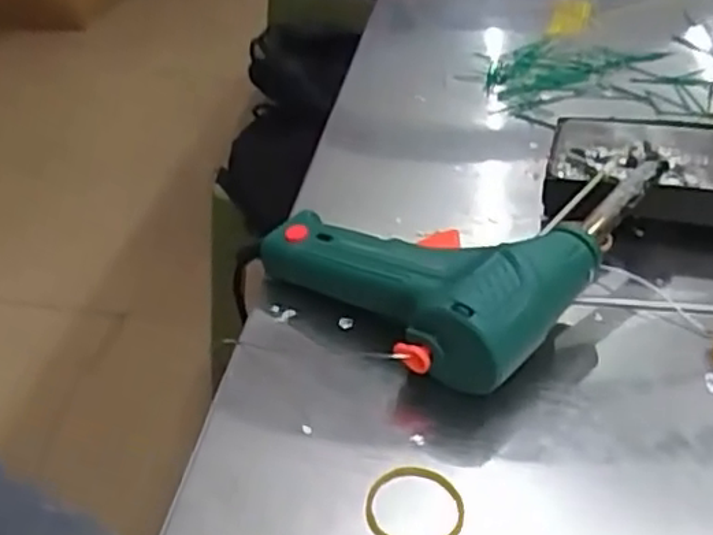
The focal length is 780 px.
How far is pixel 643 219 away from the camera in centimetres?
42.6

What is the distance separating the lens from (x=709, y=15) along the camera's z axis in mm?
623

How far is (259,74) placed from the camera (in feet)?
3.108

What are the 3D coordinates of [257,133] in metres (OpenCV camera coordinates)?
(-0.124, -0.168, 0.966)

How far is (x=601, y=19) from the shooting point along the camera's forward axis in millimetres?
675

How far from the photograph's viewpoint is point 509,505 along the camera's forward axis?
1.764ft

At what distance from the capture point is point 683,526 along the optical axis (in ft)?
1.630

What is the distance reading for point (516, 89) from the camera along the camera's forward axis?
0.580 metres

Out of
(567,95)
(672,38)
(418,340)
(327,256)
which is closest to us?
(418,340)

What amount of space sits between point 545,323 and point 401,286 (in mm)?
63

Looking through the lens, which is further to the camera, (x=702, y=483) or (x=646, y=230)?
(x=702, y=483)

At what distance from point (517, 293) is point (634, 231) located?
14.0 centimetres

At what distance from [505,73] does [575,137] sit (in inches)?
4.87

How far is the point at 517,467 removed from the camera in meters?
0.536

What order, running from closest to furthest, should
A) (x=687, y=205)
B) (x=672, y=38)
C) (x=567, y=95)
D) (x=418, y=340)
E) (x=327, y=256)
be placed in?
(x=418, y=340), (x=327, y=256), (x=687, y=205), (x=567, y=95), (x=672, y=38)

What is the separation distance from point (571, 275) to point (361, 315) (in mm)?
97

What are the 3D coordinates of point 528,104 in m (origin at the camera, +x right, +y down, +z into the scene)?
(0.120, -0.115, 0.557)

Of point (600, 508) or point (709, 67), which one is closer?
point (600, 508)

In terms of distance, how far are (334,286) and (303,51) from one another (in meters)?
0.723

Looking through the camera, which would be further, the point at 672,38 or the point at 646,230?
the point at 672,38

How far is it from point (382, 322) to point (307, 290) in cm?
4.4

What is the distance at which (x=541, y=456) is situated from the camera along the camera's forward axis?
52.9cm

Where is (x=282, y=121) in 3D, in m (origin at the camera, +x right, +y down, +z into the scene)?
(-0.092, -0.181, 0.953)
